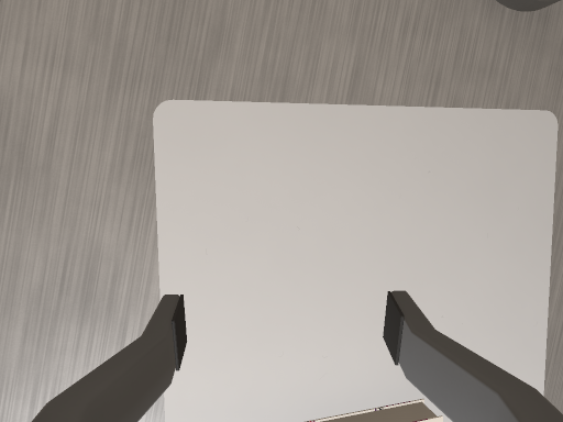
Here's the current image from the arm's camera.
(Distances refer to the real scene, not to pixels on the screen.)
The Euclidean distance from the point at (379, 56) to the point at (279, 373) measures 0.21 metres.
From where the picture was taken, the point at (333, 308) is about 0.27 metres away.
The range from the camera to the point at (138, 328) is 0.24 metres.
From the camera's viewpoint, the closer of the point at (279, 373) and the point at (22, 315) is the point at (22, 315).
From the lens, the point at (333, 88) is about 0.26 metres away.
